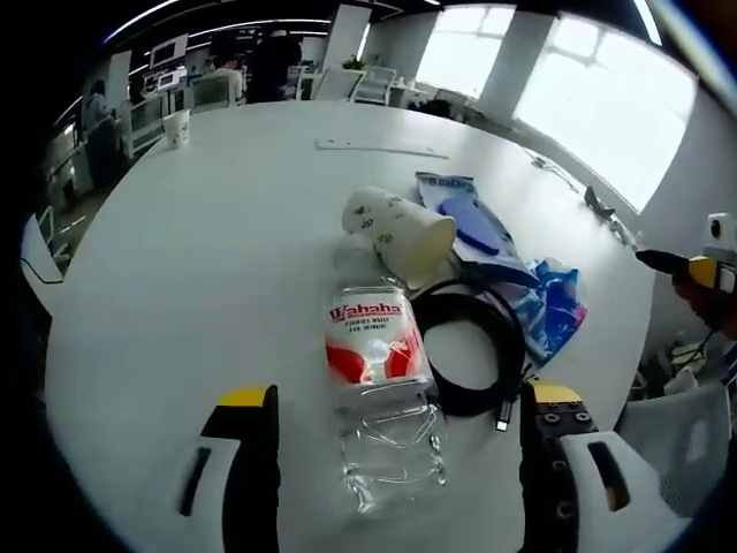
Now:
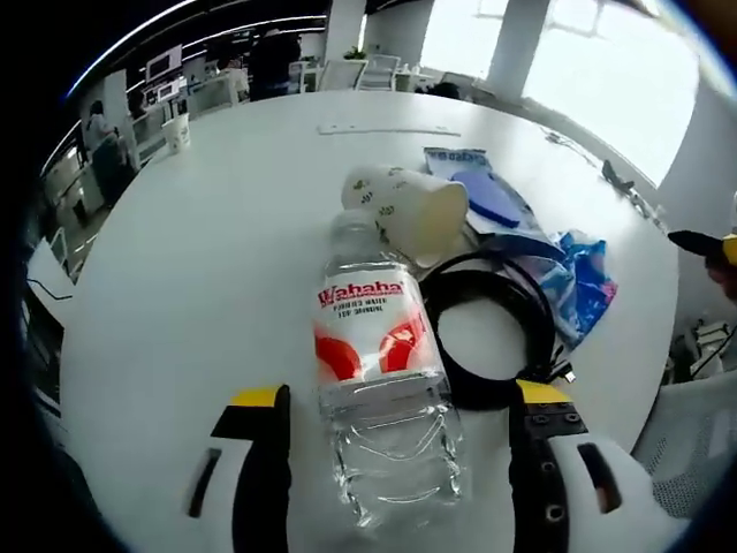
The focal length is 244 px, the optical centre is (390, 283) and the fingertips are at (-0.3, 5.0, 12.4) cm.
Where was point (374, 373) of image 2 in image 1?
[380, 378]
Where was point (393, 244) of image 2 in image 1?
[387, 267]
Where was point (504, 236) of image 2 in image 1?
[486, 265]
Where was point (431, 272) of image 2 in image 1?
[420, 294]
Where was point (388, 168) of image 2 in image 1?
[388, 198]
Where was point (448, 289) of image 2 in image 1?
[434, 310]
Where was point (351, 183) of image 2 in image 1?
[353, 208]
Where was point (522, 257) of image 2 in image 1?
[500, 284]
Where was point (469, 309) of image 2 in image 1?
[451, 328]
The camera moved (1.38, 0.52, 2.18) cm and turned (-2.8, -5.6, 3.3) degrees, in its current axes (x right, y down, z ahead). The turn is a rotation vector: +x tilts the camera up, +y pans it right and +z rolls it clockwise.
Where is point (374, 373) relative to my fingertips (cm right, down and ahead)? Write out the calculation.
Same point in image 1: (380, 378)
Lens distortion: small
With the camera's turn undone = (380, 378) rotated by (2.8, 5.6, -3.3) degrees = (409, 364)
Shift in x = 409 - 374 = 35 px
Pixels from centre = 409 - 390 = 19 px
Depth = (focal length * move right - pixels from centre * move ahead) / shift = (244 * 1.38 - 19 * 2.18) / 35 = (336.72 - 41.42) / 35 = 295.3 / 35 = 8.4 cm
Right of the camera: about -0.6 cm
Down from the camera: about 3.3 cm
Offset = (right, down, depth) - fingertips = (-0.6, 3.3, 8.4) - (-0.3, 5.0, 12.4) = (-0.3, -1.7, -4.0) cm
Between the fingers? maybe
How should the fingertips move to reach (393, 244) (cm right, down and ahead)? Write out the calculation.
Same point in image 1: (387, 267)
Lens distortion: small
With the camera's turn undone = (387, 267) rotated by (2.8, 5.6, -3.3) degrees = (410, 254)
Shift in x = 410 - 393 = 17 px
Pixels from centre = 410 - 390 = 20 px
Depth = (focal length * move right - pixels from centre * move ahead) / shift = (244 * 1.38 - 20 * 2.18) / 17 = (336.72 - 43.6) / 17 = 293.12 / 17 = 17.2 cm
Right of the camera = (x - centre x) * depth / focal length = (393 - 390) * 17.2 / 244 = 0.2 cm
Down from the camera = (y - centre y) * depth / focal length = (244 - 283) * 17.2 / 244 = -2.7 cm
Offset = (right, down, depth) - fingertips = (0.2, -2.7, 17.2) - (-0.3, 5.0, 12.4) = (0.5, -7.7, 4.8) cm
Between the fingers? no
